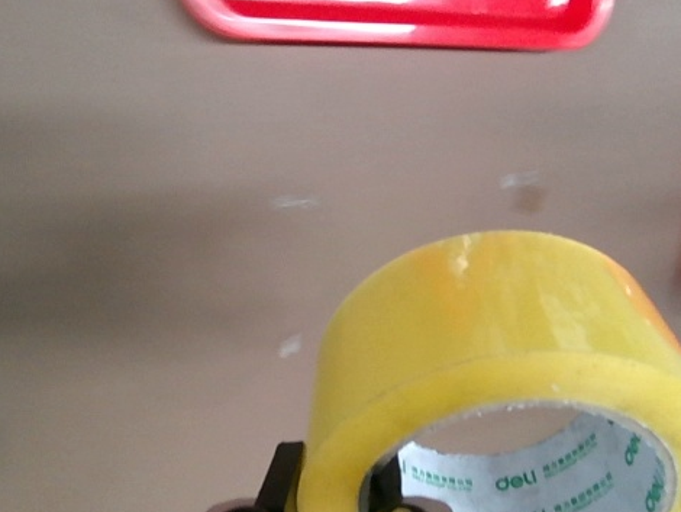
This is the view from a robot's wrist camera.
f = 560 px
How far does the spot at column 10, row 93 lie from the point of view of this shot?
35.4 cm

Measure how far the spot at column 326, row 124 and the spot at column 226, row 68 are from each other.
8.2 cm

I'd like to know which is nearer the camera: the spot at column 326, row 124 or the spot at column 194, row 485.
the spot at column 326, row 124

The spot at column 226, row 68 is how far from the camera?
39.1 cm

